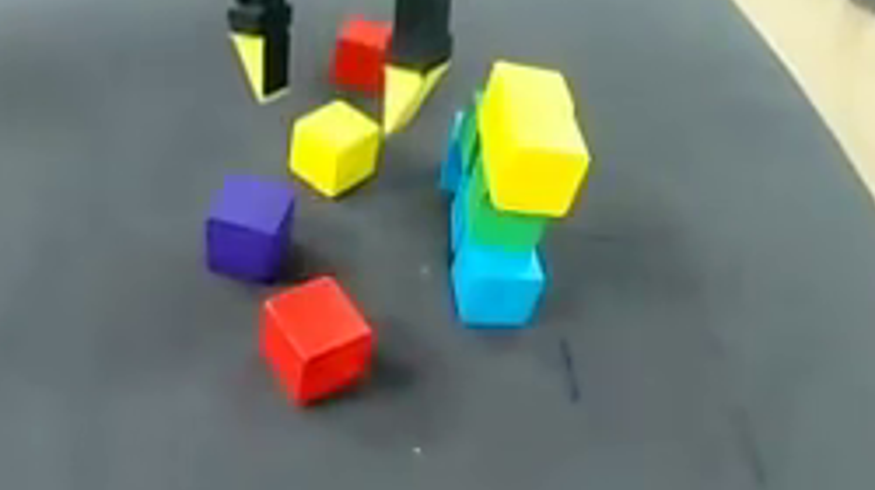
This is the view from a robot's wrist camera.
1. Grasp planning: width of the yellow cube located at (x=330, y=145)?
A: 42 millimetres B: 84 millimetres
A
2. The yellow cube located at (x=330, y=145) — depth?
A: 335 millimetres B: 198 millimetres
A
3. What's the z-distance of the purple cube located at (x=246, y=232) from the camera?
A: 153 millimetres B: 289 millimetres
B
